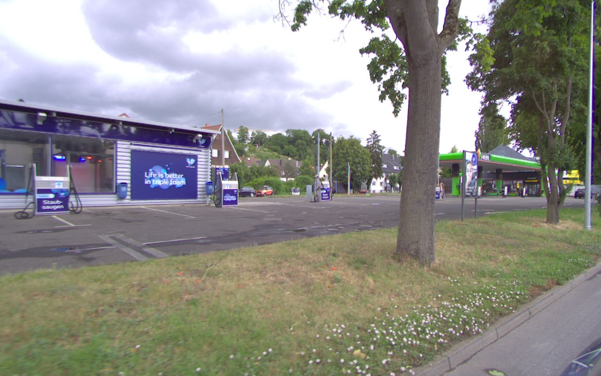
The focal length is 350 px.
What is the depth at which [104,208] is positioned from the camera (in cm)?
1606

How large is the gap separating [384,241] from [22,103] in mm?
14525

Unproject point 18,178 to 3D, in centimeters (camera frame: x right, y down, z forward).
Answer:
(-1524, -48, 1898)

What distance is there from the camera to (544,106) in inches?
481

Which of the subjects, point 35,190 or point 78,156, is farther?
point 78,156

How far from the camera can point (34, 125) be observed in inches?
559

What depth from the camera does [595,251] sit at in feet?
25.8

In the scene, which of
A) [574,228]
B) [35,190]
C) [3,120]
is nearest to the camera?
[574,228]

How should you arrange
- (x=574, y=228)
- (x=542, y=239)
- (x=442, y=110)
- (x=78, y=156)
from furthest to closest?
1. (x=78, y=156)
2. (x=574, y=228)
3. (x=542, y=239)
4. (x=442, y=110)

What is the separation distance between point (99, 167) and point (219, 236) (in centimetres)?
1452

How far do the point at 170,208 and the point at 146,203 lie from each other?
1.58 m

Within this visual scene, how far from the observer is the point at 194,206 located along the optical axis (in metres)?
18.5

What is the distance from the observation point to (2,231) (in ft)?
30.9

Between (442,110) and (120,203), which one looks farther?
(120,203)

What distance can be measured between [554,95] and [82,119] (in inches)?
735

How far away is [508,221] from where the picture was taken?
438 inches

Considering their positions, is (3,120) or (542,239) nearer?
(542,239)

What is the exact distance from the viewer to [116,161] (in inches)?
646

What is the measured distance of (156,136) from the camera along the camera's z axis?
17769 mm

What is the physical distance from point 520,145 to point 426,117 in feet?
59.8

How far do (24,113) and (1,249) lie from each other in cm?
953

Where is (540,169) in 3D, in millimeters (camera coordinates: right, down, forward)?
(8665, -642, 12431)

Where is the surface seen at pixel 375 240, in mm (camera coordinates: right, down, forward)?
(1428, 966, 6591)
